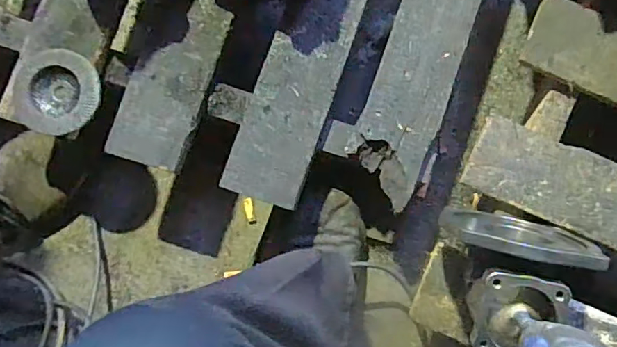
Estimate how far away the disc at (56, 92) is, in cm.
59.9
